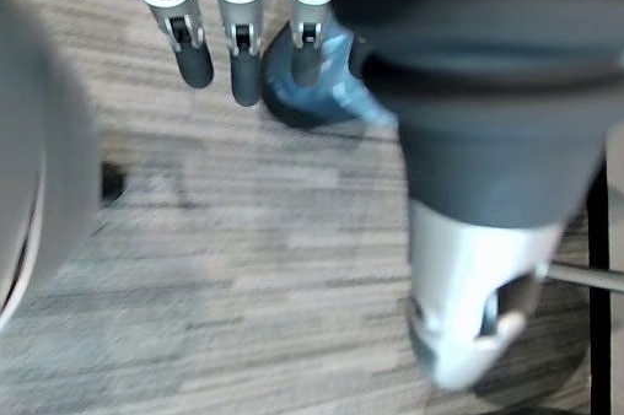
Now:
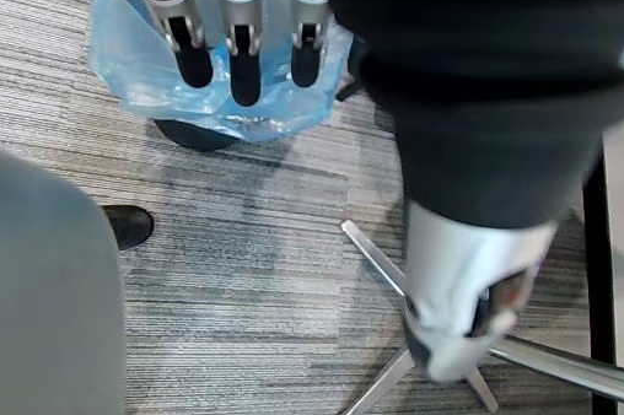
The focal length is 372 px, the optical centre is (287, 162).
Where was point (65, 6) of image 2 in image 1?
hidden
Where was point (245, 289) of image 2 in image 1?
[332, 244]
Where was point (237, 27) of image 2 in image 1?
on the gripper
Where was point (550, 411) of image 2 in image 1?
[550, 313]
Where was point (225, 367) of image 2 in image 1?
[324, 306]
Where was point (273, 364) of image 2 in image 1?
[357, 300]
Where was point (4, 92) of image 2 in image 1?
[124, 91]
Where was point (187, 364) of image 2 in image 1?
[296, 307]
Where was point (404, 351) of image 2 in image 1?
hidden
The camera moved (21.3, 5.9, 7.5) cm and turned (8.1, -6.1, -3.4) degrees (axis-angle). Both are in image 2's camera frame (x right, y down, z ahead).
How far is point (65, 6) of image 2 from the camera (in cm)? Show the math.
Match in image 1: hidden, so can't triangulate
Estimated depth: about 56.0 cm
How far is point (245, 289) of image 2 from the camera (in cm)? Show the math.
Match in image 1: (332, 244)
Lens distortion: small
With the camera's turn undone = (332, 244) rotated by (-8.1, 6.1, 3.4) degrees = (369, 307)
Shift in x = 369 - 245 = 124 px
Pixels from centre = 369 - 287 = 82 px
Depth = (focal length * move right - pixels from centre * move ahead) / shift = (372 * 21.3 - 82 * 7.5) / 124 = (7923.6 - 615) / 124 = 7308.6 / 124 = 58.9 cm
